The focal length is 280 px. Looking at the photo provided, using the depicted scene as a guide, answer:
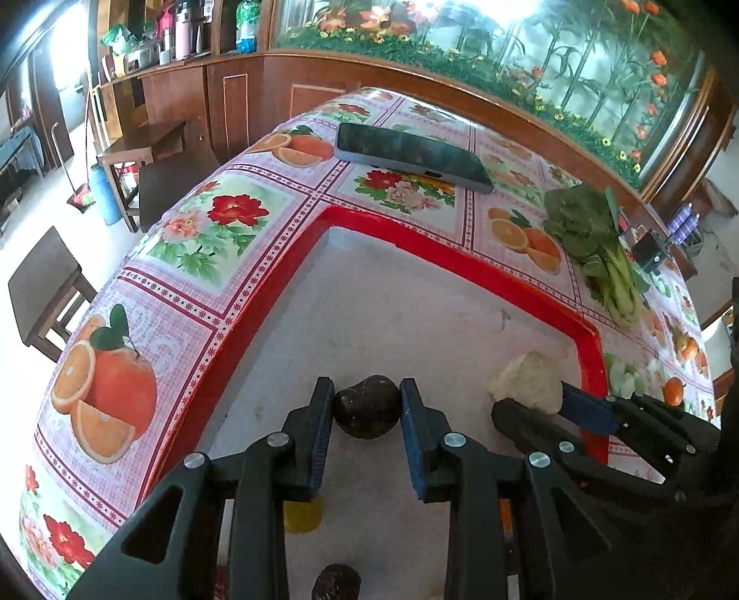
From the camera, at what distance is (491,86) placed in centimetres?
73.3

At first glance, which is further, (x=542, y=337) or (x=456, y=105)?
(x=456, y=105)

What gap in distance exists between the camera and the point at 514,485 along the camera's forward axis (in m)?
0.062

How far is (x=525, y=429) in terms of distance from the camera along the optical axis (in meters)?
0.104

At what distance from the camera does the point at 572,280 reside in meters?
0.220

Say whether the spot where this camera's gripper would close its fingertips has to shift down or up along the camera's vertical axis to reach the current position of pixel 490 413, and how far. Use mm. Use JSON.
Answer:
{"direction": "down", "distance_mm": 20}

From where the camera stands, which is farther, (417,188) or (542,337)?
(417,188)

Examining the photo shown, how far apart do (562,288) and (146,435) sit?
31.0 cm

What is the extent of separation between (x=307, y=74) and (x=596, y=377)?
4.020 feet

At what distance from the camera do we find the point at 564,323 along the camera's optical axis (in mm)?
158

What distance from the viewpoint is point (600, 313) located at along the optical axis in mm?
206

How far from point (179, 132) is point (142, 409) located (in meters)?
1.247

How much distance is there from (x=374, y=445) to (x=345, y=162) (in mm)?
228

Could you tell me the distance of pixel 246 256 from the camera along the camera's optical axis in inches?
6.14

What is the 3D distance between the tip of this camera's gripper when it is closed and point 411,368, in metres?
0.027

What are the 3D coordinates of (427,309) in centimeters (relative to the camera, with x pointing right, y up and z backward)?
(3.5, 0.2, -16.3)

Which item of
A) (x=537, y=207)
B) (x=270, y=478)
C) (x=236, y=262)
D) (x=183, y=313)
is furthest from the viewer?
(x=537, y=207)

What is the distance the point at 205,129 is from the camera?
2.915 feet

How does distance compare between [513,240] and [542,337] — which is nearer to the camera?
[542,337]

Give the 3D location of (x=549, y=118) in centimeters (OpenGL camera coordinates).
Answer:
(71.5, 75.8, -74.3)

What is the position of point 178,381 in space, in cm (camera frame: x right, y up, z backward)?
(-9.0, -3.3, -11.3)

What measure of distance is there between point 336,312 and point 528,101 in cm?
117.2

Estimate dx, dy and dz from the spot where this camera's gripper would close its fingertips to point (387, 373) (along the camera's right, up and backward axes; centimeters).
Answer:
(1.0, 0.4, -0.8)

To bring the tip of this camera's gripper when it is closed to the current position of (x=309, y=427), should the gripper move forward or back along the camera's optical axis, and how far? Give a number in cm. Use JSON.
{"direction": "back", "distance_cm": 4.5}

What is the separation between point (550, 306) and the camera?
15.4 centimetres

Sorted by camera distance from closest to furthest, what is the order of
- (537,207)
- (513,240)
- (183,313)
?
(183,313), (513,240), (537,207)

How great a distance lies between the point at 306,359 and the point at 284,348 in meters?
0.013
